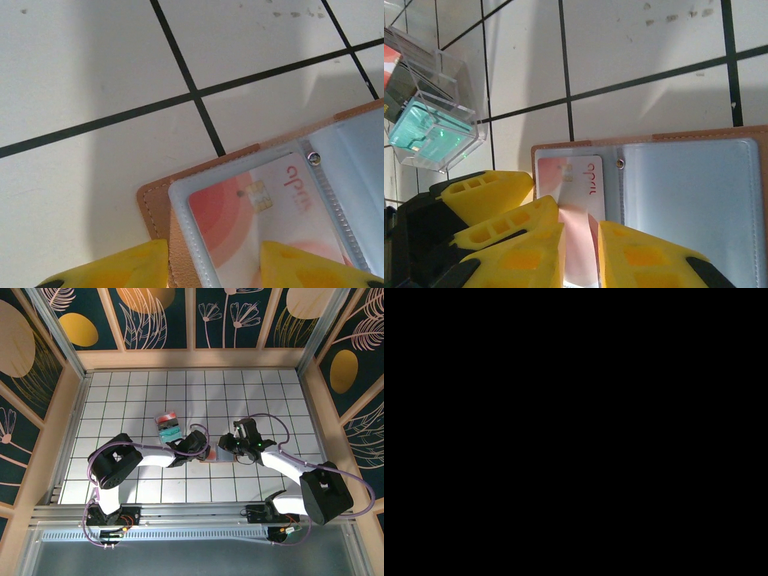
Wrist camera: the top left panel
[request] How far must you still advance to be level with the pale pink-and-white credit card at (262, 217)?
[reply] Close to 13 millimeters.
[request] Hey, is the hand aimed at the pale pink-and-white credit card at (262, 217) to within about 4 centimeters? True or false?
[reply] true
